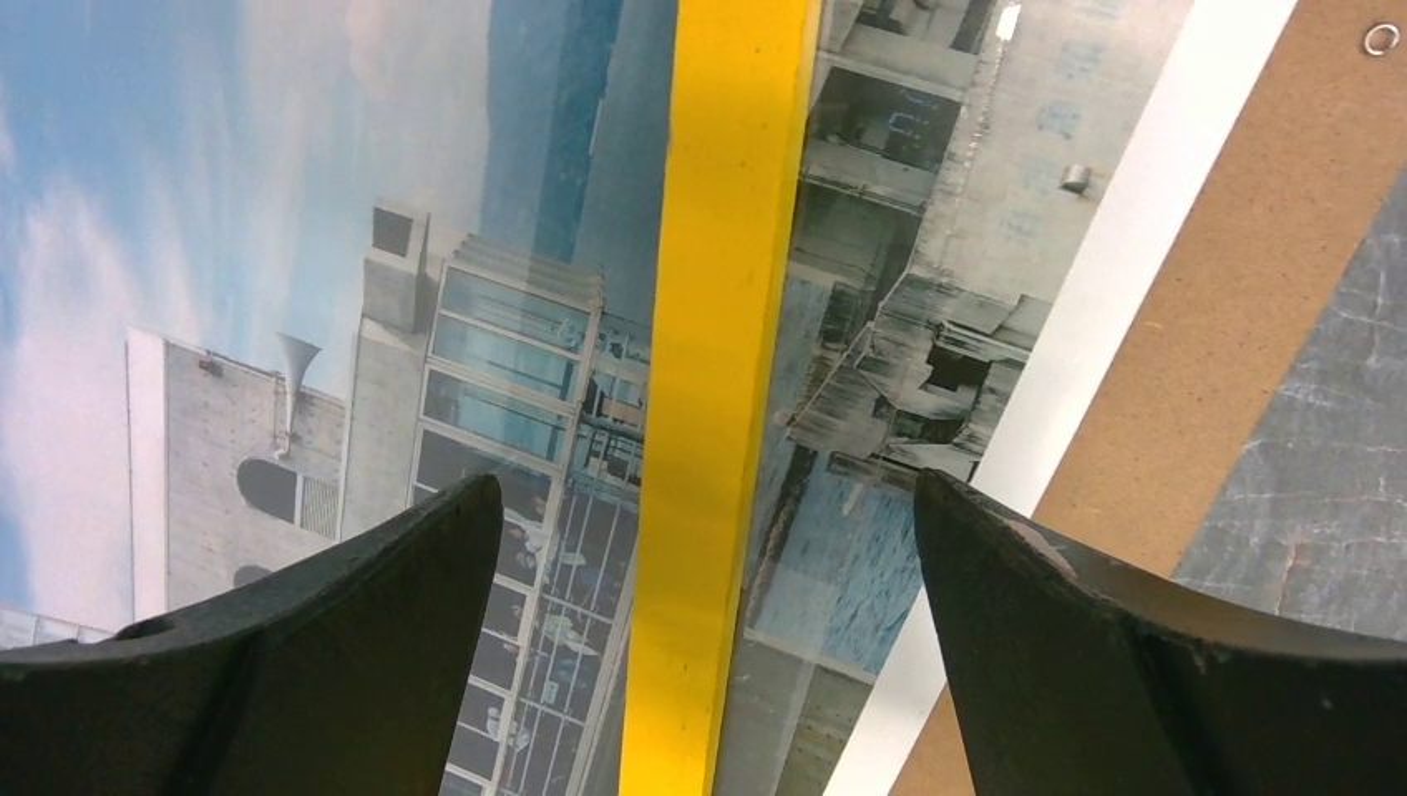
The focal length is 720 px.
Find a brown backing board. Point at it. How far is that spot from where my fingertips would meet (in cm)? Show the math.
Where the fingertips would meet: at (705, 490), depth ≈ 14.9 cm
Brown backing board: at (1306, 166), depth ≈ 11.9 cm
Ahead = object depth − fingertip depth = 11.9 − 14.9 = -3.0 cm
Right of the fingertips ≈ 10.1 cm
Down from the fingertips ≈ -5.8 cm
Total distance = √(ahead² + right² + down²) = √((-3.0)² + 10.1² + (-5.8)²) = 12.0 cm
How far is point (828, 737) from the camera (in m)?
0.178
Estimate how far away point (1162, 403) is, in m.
0.136
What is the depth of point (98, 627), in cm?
22.9
